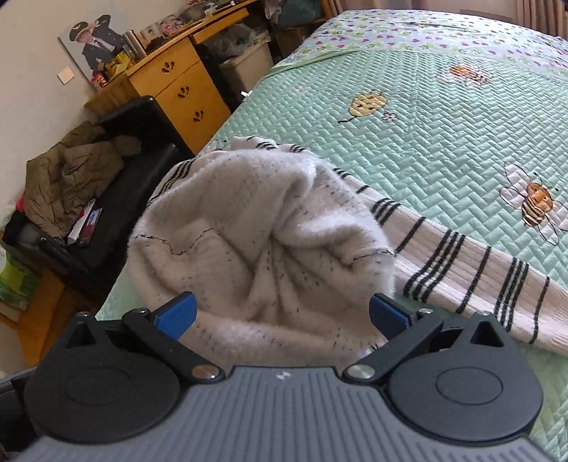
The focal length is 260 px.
Prompt: Calculate the distance from the striped sleeve at (472, 269) to the point at (207, 346). Measure in cm.
Response: Around 29.7 cm, point to point.

Prompt: Find the depth of the point at (490, 296). Measure in cm.
Response: 22.0 cm from the camera.

Prompt: i need the depth for the point at (308, 249)
Measure in cm.
Response: Looks like 26.3 cm.

Prompt: Tell me which of the point at (436, 122) and the point at (487, 298) is more distant from the lens.
Response: Looks like the point at (436, 122).

